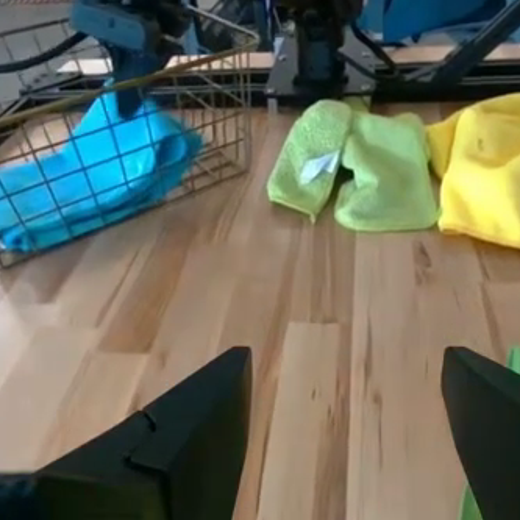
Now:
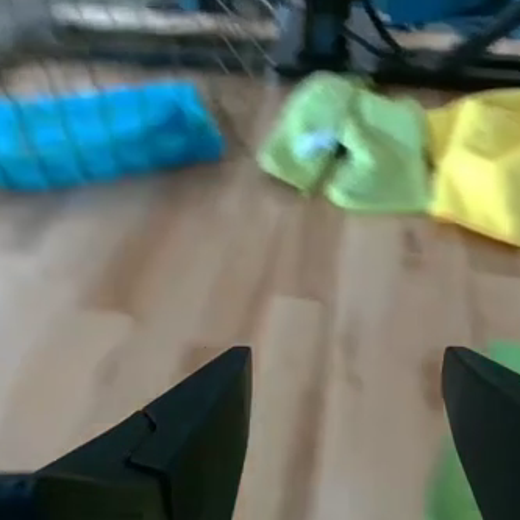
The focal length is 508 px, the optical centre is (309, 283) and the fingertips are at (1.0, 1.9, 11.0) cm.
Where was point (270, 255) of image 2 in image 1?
[284, 282]
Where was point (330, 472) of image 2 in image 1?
[356, 493]
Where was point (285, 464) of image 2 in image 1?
[316, 494]
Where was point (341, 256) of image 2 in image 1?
[354, 278]
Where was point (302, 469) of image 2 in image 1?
[332, 496]
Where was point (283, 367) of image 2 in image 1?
[305, 392]
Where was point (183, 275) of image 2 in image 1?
[200, 310]
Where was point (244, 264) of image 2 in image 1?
[259, 294]
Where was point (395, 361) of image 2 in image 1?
[415, 378]
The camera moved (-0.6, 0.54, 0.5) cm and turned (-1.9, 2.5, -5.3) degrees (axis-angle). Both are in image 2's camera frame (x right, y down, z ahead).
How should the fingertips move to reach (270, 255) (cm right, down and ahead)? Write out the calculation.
Match in image 1: (284, 282)
Lens distortion: small
With the camera's turn undone = (284, 282) rotated by (1.9, -2.5, 5.3) degrees = (263, 262)
Shift in x = 263 - 270 = -7 px, too small to triangulate
Depth ~ 37.4 cm
Right of the camera = (x - centre x) * depth / focal length = (270 - 309) * 37.4 / 508 = -2.9 cm
Down from the camera = (y - centre y) * depth / focal length = (255 - 283) * 37.4 / 508 = -2.1 cm
From the fingertips = (right, down, depth) - fingertips = (-2.9, -2.1, 37.4) - (1.0, 1.9, 11.0) = (-3.9, -4.0, 26.4) cm
Would the fingertips close on that exact spot? no
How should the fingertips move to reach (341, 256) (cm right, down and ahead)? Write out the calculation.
Match in image 1: (354, 278)
Lens distortion: small
With the camera's turn undone = (354, 278) rotated by (1.9, -2.5, 5.3) degrees = (333, 264)
Shift in x = 333 - 341 = -8 px, too small to triangulate
Depth ~ 37.4 cm
Right of the camera = (x - centre x) * depth / focal length = (341 - 309) * 37.4 / 508 = 2.4 cm
Down from the camera = (y - centre y) * depth / focal length = (256 - 283) * 37.4 / 508 = -2.0 cm
From the fingertips = (right, down, depth) - fingertips = (2.4, -2.0, 37.4) - (1.0, 1.9, 11.0) = (1.4, -3.9, 26.4) cm
Would the fingertips close on that exact spot? no
